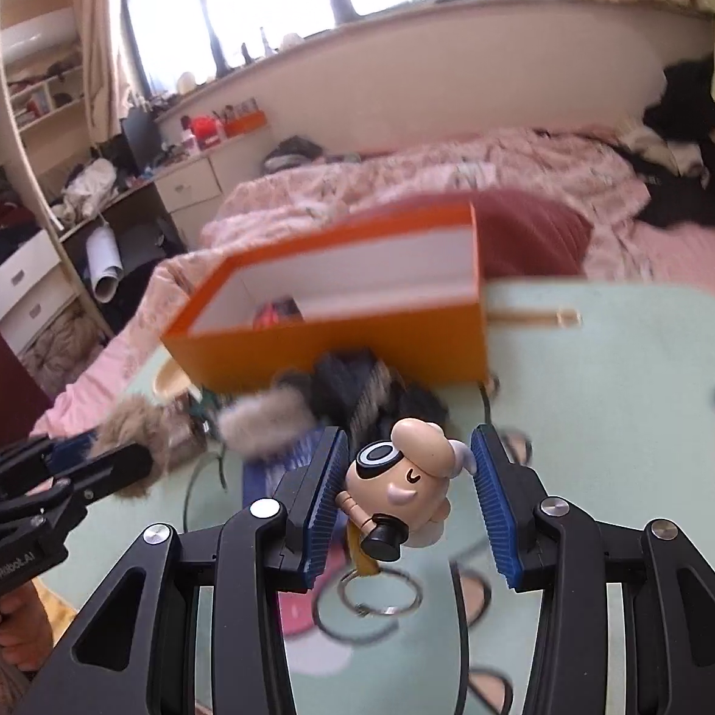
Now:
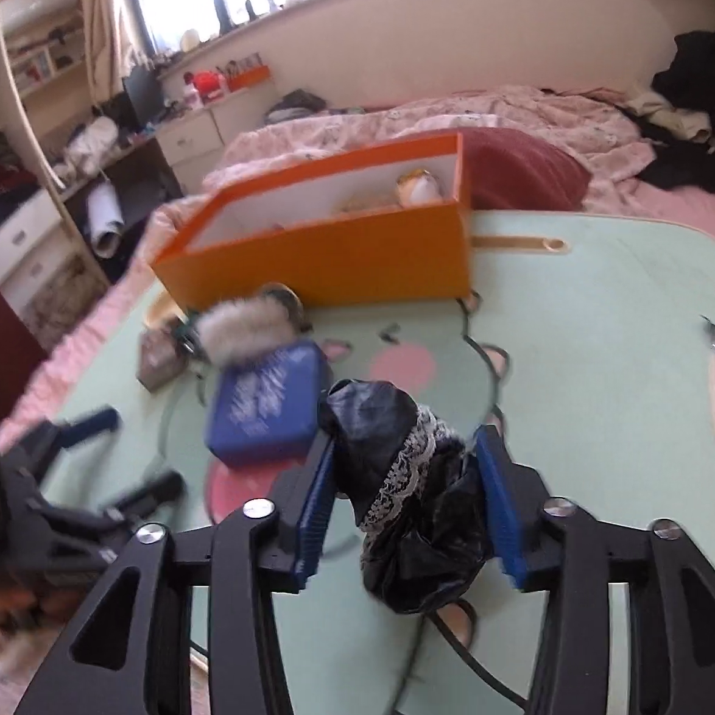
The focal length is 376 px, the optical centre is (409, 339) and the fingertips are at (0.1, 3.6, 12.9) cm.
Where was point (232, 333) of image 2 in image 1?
[254, 428]
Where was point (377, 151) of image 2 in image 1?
[386, 222]
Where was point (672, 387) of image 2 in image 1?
[682, 461]
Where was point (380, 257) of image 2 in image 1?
[399, 347]
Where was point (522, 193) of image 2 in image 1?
[530, 259]
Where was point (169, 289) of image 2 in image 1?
[180, 364]
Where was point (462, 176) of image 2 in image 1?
[475, 260]
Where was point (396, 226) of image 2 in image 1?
[415, 317]
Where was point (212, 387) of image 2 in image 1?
[235, 474]
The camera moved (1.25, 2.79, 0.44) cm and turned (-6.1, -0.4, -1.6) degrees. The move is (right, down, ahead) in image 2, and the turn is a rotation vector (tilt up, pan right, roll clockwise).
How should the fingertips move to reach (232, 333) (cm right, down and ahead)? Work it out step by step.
Match in image 1: (254, 428)
Lens distortion: too large to triangulate
Estimated depth ≈ 18.6 cm
Right of the camera ≈ -9.5 cm
Down from the camera ≈ -0.3 cm
Offset = (right, down, depth) - fingertips = (-9.5, -0.3, 18.6) - (0.1, 3.6, 12.9) = (-9.6, -3.9, 5.7) cm
Between the fingers? no
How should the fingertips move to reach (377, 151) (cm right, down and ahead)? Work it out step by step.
Match in image 1: (386, 222)
Lens distortion: too large to triangulate
Estimated depth ≈ 28.0 cm
Right of the camera ≈ -2.6 cm
Down from the camera ≈ -15.4 cm
Offset = (right, down, depth) - fingertips = (-2.6, -15.4, 28.0) - (0.1, 3.6, 12.9) = (-2.7, -19.0, 15.1) cm
Between the fingers? no
